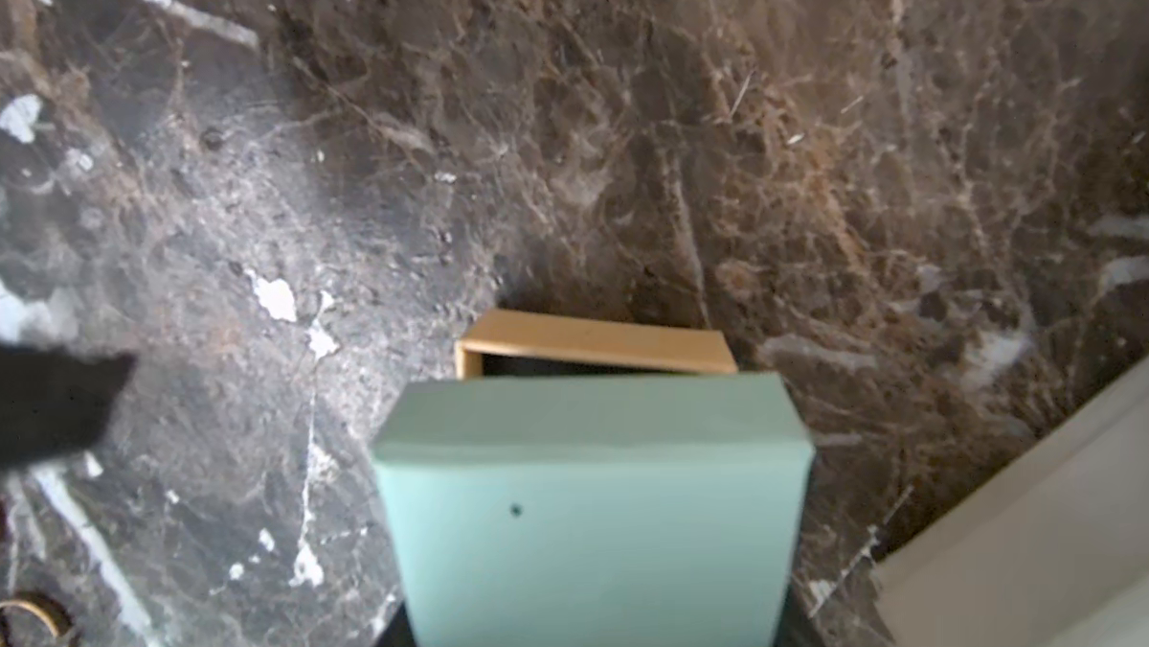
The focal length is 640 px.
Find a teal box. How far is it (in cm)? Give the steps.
Location: (595, 505)
Edges: (406, 597), (785, 593)
Size in the image = √((785 − 406)² + (597 − 593)²) = 379 px
Real size ≈ 4.4 cm
Depth = focal length × real size ÷ size in the image = 640 × 4.4 ÷ 379 = 7.4 cm
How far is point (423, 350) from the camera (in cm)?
13.6
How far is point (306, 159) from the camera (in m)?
0.132
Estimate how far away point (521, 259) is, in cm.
13.2
